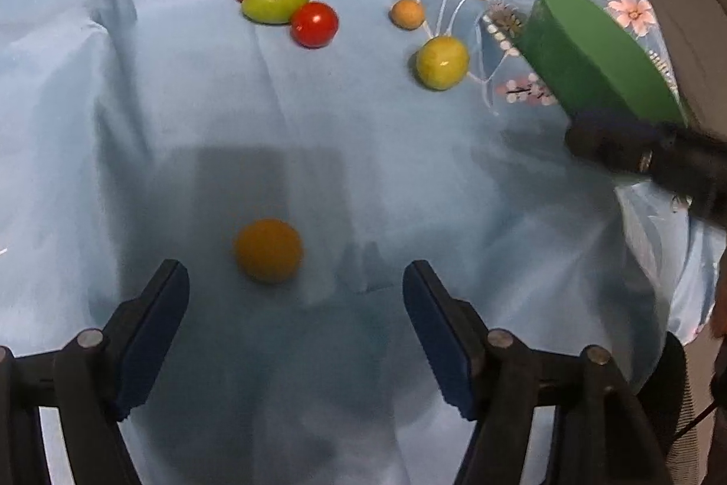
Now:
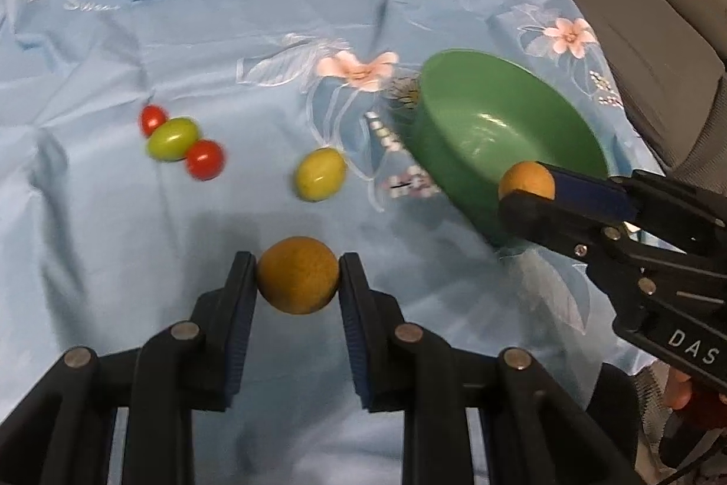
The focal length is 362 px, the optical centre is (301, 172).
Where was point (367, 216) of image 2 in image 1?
[483, 117]
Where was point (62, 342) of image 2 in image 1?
[110, 210]
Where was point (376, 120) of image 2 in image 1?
[491, 25]
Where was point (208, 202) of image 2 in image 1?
[315, 71]
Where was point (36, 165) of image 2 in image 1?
[101, 3]
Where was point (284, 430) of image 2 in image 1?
[419, 350]
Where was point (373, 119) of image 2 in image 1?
[488, 22]
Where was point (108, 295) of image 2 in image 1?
[184, 162]
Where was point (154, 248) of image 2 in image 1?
[250, 110]
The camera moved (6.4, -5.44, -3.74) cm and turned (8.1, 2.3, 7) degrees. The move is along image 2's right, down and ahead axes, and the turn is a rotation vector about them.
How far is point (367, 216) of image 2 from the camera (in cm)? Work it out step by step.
In image 1: (483, 117)
Lens distortion: too large to triangulate
Depth ≈ 27.7 cm
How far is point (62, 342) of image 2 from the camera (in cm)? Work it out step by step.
In image 1: (110, 210)
Lens distortion: too large to triangulate
Depth ≈ 15.7 cm
